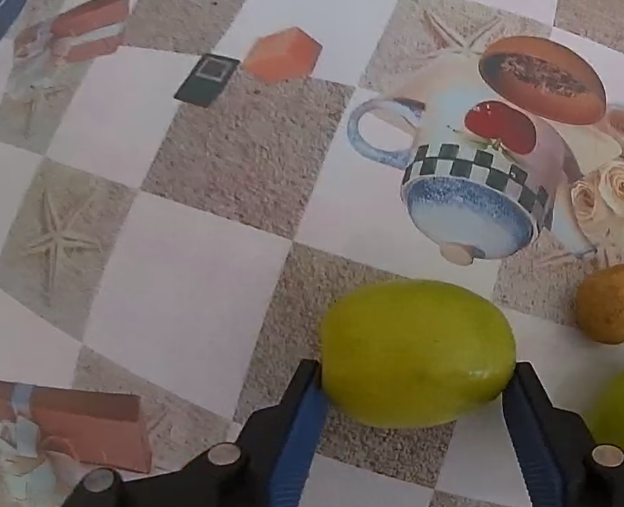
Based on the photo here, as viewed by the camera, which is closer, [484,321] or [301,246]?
[484,321]

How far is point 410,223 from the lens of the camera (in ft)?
0.452

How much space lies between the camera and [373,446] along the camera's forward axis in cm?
12.3

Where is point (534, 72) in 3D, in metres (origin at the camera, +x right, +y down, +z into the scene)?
(0.083, -0.071, 0.144)

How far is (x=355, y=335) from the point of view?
100mm

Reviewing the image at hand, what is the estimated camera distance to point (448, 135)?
0.467 ft

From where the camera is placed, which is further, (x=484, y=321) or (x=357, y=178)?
(x=357, y=178)

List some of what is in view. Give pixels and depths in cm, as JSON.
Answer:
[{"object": "glossy printed tablecloth", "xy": [231, 150], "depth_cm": 15.5}, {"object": "green mango", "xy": [418, 354], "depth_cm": 9.5}]

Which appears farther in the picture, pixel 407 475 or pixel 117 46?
pixel 117 46

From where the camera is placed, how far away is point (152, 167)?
0.524ft

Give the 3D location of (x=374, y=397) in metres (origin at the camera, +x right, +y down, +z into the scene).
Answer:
(0.014, 0.034, 0.099)

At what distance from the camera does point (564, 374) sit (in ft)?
0.384

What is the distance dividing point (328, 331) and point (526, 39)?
0.139 meters

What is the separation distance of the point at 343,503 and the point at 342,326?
0.061 meters

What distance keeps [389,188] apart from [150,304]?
0.091 metres

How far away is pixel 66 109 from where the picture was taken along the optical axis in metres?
0.178

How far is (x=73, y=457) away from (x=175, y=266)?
85 millimetres

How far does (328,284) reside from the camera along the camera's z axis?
0.137 meters
